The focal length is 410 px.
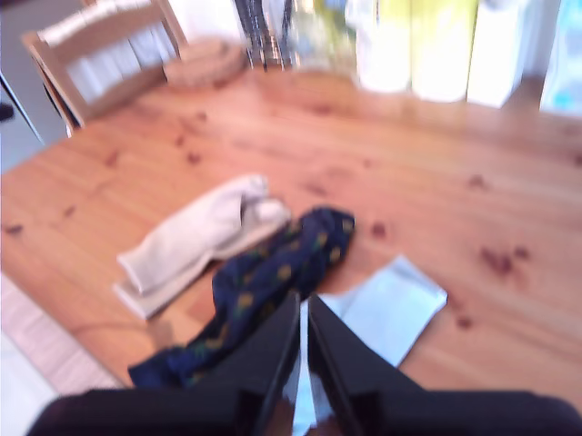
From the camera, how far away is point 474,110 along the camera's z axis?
0.645 metres

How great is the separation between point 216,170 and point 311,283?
0.983 ft

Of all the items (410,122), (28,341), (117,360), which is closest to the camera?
(117,360)

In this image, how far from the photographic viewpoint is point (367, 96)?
2.430 feet

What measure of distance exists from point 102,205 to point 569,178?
25.21 inches

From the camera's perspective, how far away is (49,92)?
891 mm

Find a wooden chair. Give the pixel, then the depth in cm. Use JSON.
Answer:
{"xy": [101, 54], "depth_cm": 88.5}

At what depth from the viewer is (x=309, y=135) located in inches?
26.71

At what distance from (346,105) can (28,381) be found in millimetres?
600

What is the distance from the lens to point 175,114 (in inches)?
32.62

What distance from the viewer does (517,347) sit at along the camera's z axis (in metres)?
0.355

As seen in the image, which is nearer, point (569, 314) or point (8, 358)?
point (569, 314)

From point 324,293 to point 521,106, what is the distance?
1.456 feet

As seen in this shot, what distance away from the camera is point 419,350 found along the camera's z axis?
369mm

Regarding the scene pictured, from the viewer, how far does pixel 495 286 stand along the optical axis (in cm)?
40.4

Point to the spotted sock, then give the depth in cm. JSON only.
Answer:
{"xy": [274, 273], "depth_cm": 41.9}

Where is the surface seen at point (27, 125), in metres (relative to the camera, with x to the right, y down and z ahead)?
(-1.227, -0.430, 1.881)

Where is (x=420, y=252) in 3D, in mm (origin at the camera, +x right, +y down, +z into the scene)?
(135, 36, 451)

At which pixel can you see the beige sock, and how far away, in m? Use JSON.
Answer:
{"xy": [195, 236], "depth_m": 0.512}

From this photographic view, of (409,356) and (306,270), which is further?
(306,270)

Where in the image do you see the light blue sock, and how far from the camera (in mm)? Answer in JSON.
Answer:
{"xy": [382, 310], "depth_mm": 386}
